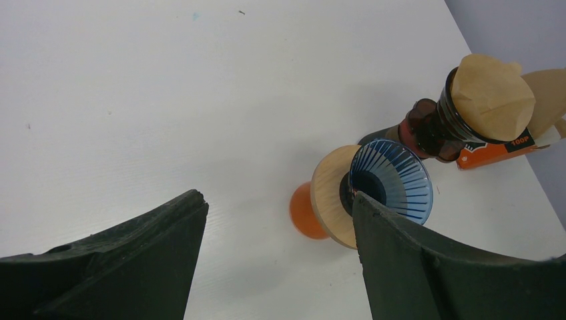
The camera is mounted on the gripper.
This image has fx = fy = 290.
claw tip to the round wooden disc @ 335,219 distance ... 170 mm
